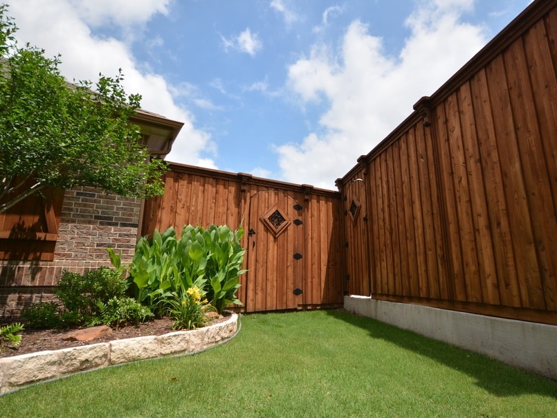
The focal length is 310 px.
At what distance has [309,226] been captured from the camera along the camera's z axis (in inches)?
289

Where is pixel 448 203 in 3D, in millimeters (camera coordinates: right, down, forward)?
(2489, -80, 4286)

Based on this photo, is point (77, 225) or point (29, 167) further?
point (77, 225)

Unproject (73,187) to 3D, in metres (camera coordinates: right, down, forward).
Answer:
(-2.58, -0.29, 4.07)

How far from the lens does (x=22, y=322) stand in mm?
3894

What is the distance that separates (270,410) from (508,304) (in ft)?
9.34

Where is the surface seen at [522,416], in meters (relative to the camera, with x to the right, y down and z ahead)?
(1.69, 1.44, 2.05)

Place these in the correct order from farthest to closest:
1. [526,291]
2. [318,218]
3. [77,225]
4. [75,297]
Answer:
1. [318,218]
2. [77,225]
3. [75,297]
4. [526,291]

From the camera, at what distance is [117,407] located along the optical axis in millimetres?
2232

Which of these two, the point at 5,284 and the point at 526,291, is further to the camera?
the point at 5,284

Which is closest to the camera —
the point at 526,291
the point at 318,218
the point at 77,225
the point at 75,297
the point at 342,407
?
the point at 342,407

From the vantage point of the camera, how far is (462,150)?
4026 mm

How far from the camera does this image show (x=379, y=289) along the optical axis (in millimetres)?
5901

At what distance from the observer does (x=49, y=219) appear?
4.38 meters

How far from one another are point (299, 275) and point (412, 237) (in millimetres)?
2861

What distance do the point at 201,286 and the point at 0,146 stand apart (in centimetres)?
266

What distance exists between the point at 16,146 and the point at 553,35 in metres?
5.43

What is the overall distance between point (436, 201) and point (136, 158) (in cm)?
440

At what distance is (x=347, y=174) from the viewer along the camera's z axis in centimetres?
763

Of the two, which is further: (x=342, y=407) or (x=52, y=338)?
(x=52, y=338)

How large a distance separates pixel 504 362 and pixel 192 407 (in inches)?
125

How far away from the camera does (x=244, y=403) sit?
7.48 feet

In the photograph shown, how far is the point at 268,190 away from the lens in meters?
7.02
